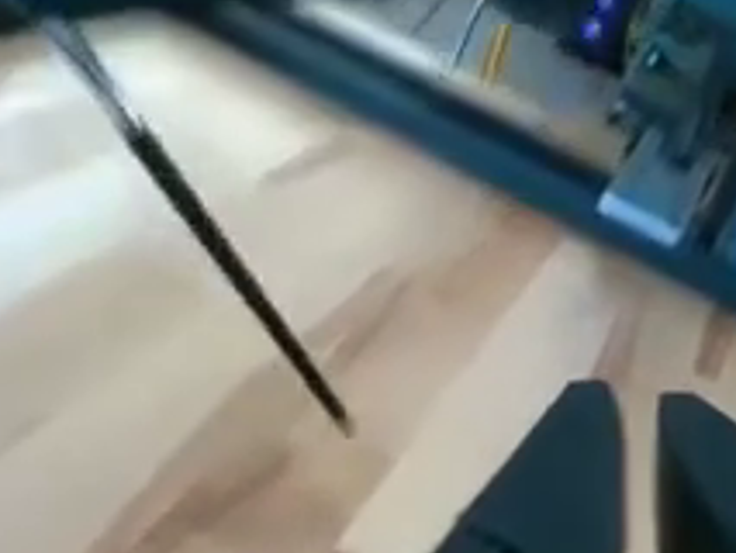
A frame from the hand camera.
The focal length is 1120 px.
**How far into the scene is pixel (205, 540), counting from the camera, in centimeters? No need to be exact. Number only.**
32

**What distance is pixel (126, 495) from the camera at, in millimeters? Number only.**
321

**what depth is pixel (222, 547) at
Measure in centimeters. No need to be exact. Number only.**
32

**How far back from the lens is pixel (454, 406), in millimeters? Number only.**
416

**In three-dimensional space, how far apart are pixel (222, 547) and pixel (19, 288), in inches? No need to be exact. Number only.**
5

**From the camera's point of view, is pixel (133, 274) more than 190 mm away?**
yep

